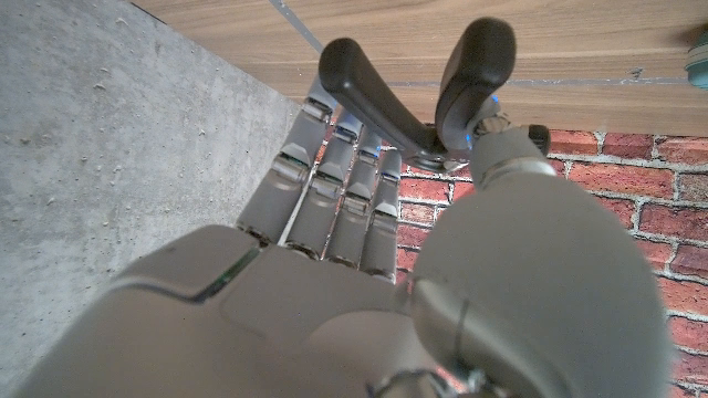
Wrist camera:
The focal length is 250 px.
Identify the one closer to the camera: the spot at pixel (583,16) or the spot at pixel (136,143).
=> the spot at pixel (583,16)
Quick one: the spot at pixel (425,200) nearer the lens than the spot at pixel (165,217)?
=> no
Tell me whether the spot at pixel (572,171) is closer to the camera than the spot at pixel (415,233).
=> yes
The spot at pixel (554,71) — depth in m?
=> approximately 0.341 meters
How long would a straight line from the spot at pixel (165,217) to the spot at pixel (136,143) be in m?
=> approximately 0.118 meters
